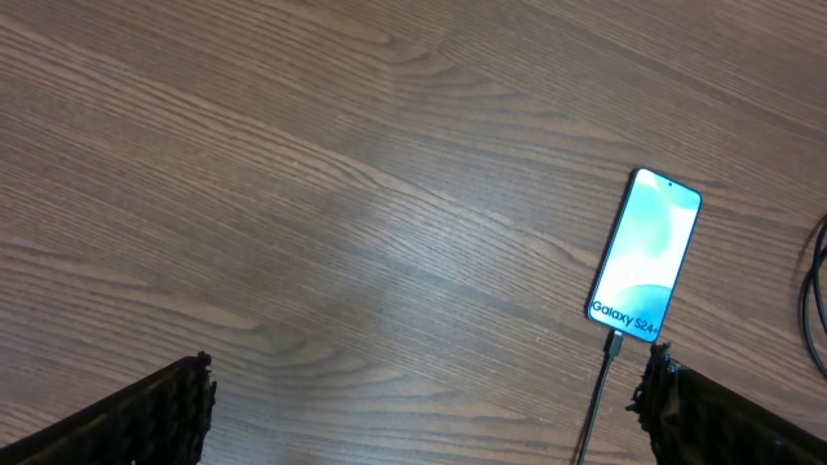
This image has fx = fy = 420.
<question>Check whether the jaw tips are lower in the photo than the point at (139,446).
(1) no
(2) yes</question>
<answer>1</answer>
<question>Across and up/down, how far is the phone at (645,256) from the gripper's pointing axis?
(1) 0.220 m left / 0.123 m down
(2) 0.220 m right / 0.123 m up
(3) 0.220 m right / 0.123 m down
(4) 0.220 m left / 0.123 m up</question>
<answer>3</answer>
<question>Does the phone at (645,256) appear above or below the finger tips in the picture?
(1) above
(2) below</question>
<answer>1</answer>
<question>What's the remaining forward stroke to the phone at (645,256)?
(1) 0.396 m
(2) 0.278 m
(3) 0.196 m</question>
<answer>2</answer>
